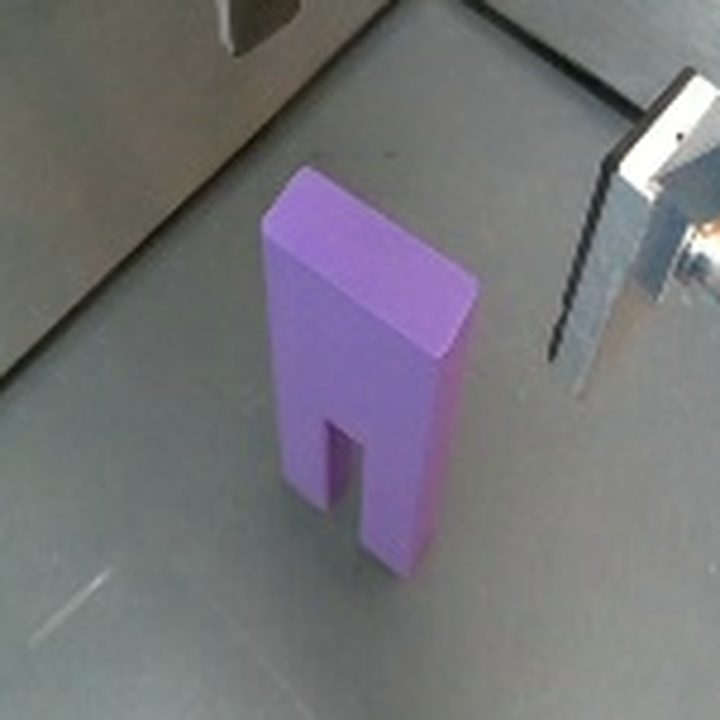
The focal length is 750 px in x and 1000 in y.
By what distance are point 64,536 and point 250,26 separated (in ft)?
0.52

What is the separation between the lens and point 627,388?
11.31 inches

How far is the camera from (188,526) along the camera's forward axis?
10.12 inches

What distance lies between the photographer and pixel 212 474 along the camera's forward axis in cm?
26.6

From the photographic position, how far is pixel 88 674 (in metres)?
0.23

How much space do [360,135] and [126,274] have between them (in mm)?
114

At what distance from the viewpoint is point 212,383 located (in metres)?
0.28

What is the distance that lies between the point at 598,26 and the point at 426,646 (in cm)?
23.4

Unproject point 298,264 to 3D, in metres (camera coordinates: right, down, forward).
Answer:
(-0.015, -0.018, 0.182)

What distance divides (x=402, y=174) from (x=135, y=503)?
0.15 meters

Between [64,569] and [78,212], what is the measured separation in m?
0.10

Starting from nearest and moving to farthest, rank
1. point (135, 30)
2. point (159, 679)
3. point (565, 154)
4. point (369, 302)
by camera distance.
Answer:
point (369, 302)
point (159, 679)
point (135, 30)
point (565, 154)

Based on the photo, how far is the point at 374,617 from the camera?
0.25 metres

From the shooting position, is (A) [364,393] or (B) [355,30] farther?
(B) [355,30]

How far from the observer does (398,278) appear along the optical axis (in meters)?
0.18

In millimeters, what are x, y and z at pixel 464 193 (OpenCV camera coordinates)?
(46, -55, 327)

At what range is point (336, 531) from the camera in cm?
25.9

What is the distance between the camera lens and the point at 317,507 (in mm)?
262

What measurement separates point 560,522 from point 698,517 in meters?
0.05

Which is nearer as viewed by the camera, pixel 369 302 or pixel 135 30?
pixel 369 302

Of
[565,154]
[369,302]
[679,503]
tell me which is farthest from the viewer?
[565,154]

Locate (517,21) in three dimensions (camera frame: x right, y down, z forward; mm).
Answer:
(78, -127, 366)

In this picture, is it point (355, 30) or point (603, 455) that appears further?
point (355, 30)
